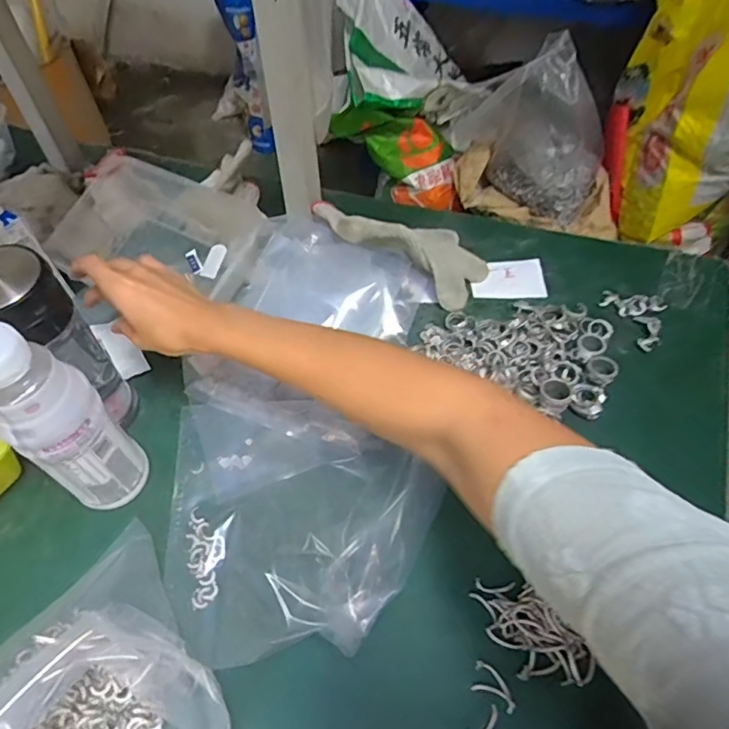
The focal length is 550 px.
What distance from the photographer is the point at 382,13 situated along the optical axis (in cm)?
147.7

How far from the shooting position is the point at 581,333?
55.2 centimetres

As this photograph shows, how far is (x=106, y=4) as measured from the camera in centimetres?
227.2

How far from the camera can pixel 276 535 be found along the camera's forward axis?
16.88 inches

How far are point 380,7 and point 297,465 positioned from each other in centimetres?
139.7

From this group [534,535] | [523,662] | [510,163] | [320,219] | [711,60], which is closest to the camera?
[534,535]

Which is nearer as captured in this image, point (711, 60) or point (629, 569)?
point (629, 569)

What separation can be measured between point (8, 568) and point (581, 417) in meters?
0.51

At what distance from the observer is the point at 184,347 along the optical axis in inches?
16.52

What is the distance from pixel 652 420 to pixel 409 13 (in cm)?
142.4

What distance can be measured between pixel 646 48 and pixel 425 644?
1.36 m

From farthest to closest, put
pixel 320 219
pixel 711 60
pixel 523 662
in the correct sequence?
1. pixel 711 60
2. pixel 320 219
3. pixel 523 662

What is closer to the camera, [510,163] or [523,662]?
[523,662]

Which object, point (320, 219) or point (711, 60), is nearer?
point (320, 219)

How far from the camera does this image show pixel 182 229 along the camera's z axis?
0.64 meters

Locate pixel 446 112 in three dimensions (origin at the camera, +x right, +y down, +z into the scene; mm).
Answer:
(210, -651, 1519)

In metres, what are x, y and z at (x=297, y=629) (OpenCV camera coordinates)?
(-0.048, 0.190, 0.381)

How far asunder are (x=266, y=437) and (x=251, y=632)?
0.17 metres

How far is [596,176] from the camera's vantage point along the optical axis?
1455 millimetres

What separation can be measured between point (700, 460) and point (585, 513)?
0.30 m

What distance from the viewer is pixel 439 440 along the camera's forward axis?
13.44 inches

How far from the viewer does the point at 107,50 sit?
239.8 centimetres

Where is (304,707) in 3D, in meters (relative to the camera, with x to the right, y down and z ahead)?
(-0.042, 0.242, 0.369)
